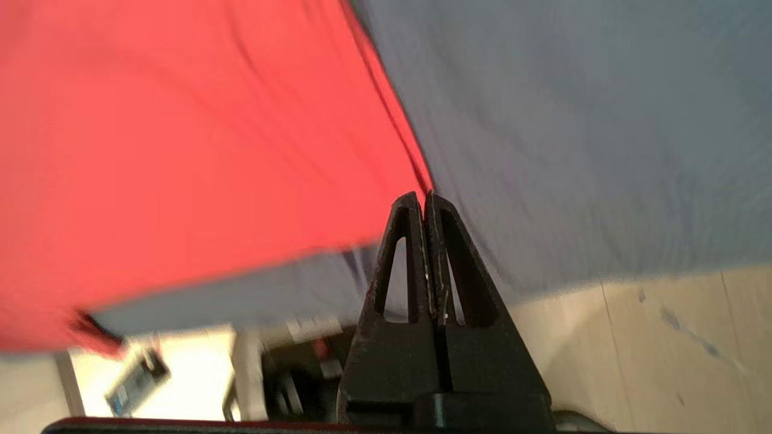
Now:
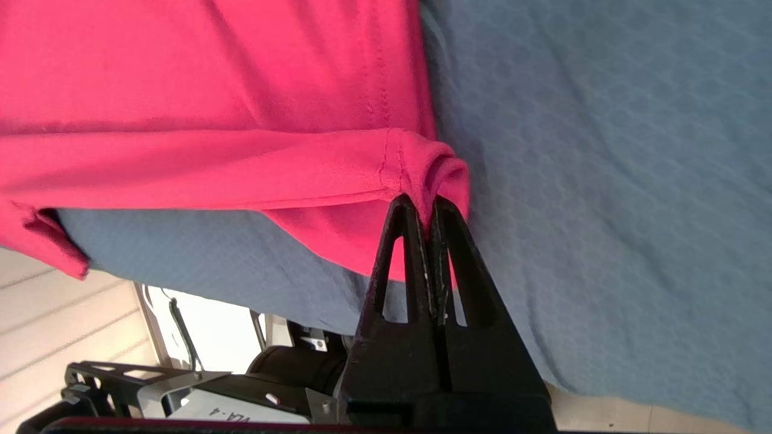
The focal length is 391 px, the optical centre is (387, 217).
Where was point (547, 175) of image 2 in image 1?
[445, 106]
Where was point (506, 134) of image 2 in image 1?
[416, 89]
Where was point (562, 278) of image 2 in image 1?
[471, 171]
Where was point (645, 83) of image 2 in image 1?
[479, 47]
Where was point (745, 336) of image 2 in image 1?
[579, 176]
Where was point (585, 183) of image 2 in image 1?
[466, 106]
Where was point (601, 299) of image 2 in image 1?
[497, 180]
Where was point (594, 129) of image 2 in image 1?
[462, 75]
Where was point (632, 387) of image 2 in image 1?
[542, 253]
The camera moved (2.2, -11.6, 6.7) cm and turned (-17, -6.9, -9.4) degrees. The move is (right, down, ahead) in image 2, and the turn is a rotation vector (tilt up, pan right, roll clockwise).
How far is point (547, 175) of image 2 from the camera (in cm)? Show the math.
In image 1: (445, 106)
Lens distortion: small
With the camera's turn undone = (445, 106) rotated by (17, 6.9, 9.4) degrees = (538, -23)
Shift in y = -23 - 175 = -198 px
Pixels from centre = -23 - 217 = -240 px
Depth = (focal length * move down - pixels from centre * move ahead) / shift = (391 * (-11.6) - (-240) * 6.7) / (-198) = (-4535.6 - (-1608)) / (-198) = -2927.6 / (-198) = 14.8 cm
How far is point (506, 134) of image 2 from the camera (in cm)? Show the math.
In image 1: (416, 89)
Lens distortion: small
With the camera's turn undone = (416, 89) rotated by (17, 6.9, 9.4) degrees = (508, -50)
Shift in y = -50 - 134 = -184 px
Pixels from centre = -50 - 217 = -267 px
Depth = (focal length * move down - pixels from centre * move ahead) / shift = (391 * (-11.6) - (-267) * 6.7) / (-184) = (-4535.6 - (-1788.9)) / (-184) = -2746.7 / (-184) = 14.9 cm
